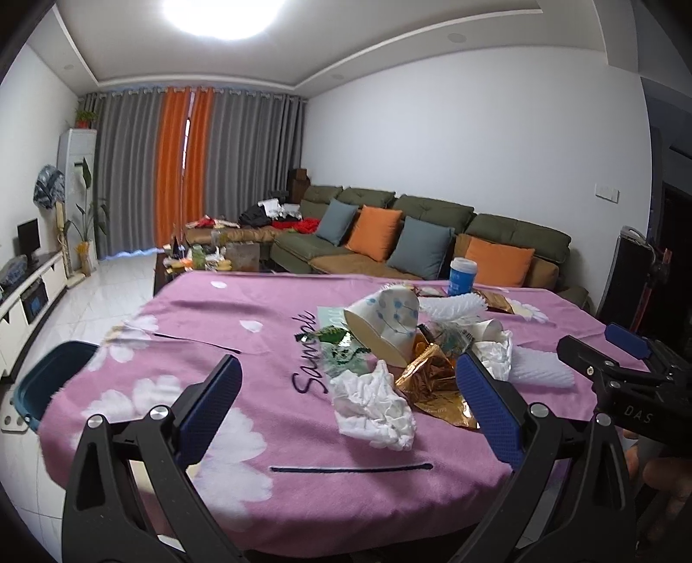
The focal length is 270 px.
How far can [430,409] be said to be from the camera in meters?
0.20

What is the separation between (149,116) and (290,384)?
3.95 metres

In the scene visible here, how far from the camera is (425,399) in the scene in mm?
206

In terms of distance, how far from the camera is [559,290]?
115.5 cm

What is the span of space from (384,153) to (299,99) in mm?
2123

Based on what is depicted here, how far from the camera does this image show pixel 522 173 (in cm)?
140.2

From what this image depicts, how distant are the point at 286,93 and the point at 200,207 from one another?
2085 mm

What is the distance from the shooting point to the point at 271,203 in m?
3.03

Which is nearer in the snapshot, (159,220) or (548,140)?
(548,140)

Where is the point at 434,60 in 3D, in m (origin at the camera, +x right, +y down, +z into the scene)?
(0.807, -2.035, 1.736)

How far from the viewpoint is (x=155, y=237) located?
9.462 feet

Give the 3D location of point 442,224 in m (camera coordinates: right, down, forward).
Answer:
(0.649, -0.381, 1.700)

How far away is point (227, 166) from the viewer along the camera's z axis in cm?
319.1

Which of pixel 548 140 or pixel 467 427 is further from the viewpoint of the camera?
pixel 548 140

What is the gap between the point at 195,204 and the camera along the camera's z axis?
10.179 ft

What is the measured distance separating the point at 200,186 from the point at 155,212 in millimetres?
741

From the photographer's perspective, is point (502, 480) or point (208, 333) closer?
point (502, 480)
